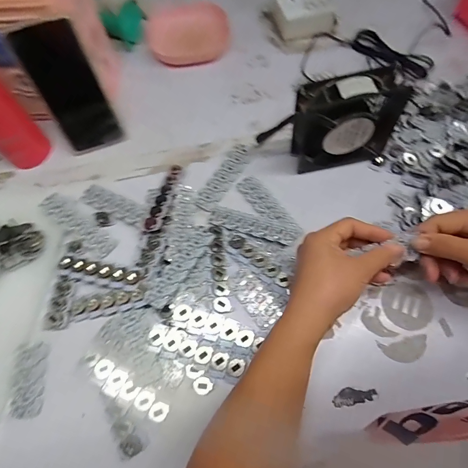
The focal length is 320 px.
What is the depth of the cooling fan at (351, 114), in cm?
40.2
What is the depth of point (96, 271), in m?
0.382
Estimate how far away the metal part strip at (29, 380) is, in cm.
34.5
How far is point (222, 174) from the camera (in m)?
0.445
